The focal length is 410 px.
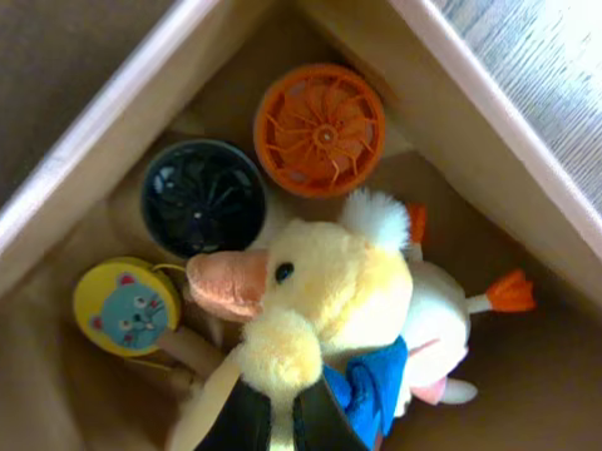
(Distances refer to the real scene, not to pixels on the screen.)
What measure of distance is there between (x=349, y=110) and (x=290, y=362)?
110mm

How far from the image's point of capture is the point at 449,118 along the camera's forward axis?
11.6 centimetres

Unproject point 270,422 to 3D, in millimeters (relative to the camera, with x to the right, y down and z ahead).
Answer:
(-5, 33, 67)

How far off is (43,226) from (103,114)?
49mm

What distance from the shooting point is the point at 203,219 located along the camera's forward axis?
165 millimetres

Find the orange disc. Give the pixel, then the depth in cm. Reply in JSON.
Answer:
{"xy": [321, 130], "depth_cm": 15.9}

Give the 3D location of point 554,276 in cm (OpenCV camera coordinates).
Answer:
(10.1, 2.0, 16.5)

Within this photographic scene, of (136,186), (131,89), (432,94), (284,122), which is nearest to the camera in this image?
(131,89)

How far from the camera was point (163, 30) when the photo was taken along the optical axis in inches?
2.96

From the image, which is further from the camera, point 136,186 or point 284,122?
point 136,186

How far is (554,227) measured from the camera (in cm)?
11.5

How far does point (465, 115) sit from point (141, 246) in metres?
0.150

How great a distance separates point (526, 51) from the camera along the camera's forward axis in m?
0.179

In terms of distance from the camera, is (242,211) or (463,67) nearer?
(463,67)

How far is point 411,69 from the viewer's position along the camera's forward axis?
0.109 metres

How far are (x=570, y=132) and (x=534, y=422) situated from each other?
12.8 centimetres

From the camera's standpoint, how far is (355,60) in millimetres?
155

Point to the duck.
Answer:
(322, 288)

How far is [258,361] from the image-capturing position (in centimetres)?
7.7
